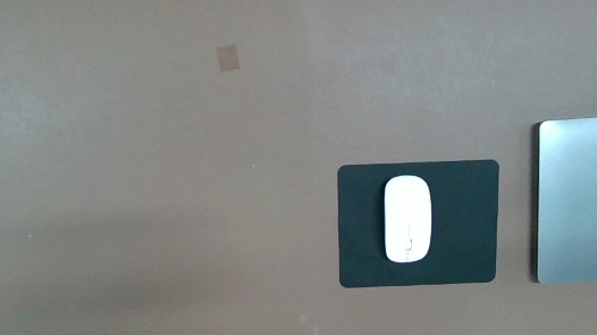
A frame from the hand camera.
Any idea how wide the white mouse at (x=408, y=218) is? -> about 6.1 centimeters
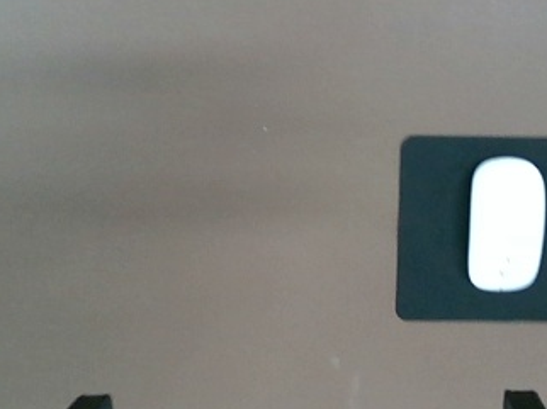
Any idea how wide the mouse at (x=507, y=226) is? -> about 6.3 centimeters
